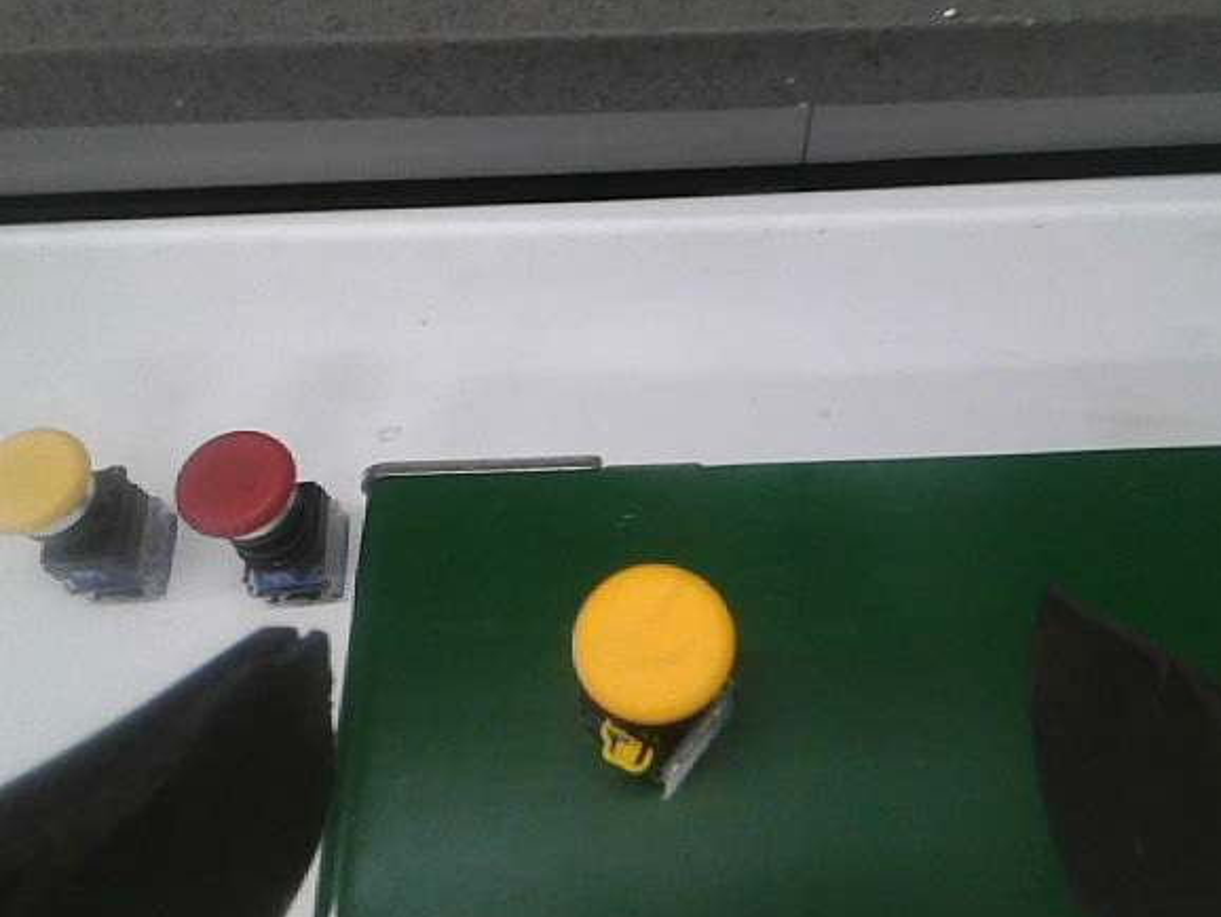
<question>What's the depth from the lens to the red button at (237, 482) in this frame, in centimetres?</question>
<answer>33.7 centimetres</answer>
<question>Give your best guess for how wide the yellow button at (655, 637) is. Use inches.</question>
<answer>1.6 inches</answer>
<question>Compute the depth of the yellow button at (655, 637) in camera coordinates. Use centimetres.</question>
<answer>26.1 centimetres</answer>
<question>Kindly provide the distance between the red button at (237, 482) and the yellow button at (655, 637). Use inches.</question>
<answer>6.3 inches</answer>
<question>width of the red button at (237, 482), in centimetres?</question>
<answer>3.7 centimetres</answer>
